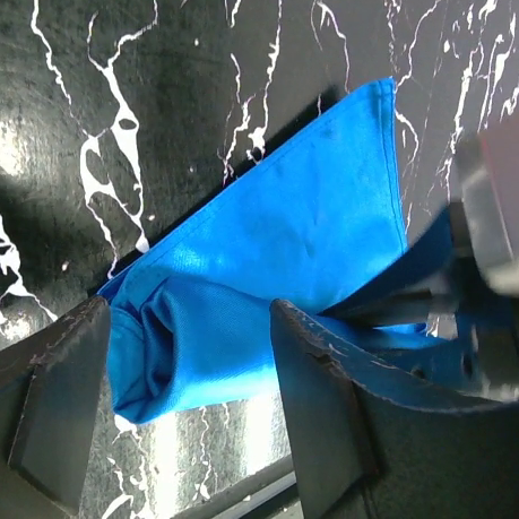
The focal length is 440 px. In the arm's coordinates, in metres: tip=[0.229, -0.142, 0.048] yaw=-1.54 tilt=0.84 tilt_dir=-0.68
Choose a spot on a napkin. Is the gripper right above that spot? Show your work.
Napkin: at (287, 242)
Where the gripper would land: (140, 279)
Offset right in the picture ~ 0.086 m
Offset up in the picture ~ 0.003 m
Picture right, in the arm's axes = (cos(yaw), sin(yaw)) = (cos(-1.54), sin(-1.54)) = (0.031, -1.000)
Picture up, in the arm's axes = (-sin(yaw), cos(yaw)) = (1.000, 0.031)
Move = offset right * picture right + offset up * picture up = 0.086 * (0.031, -1.000) + 0.003 * (1.000, 0.031) = (0.006, -0.086) m
Target = tip + move = (0.229, -0.142) + (0.006, -0.086) = (0.235, -0.228) m
Length of the move = sqrt(0.006**2 + (-0.086)**2) = 0.086 m
Lined up (within 0.02 m)? 0.086 >= 0.02, so no
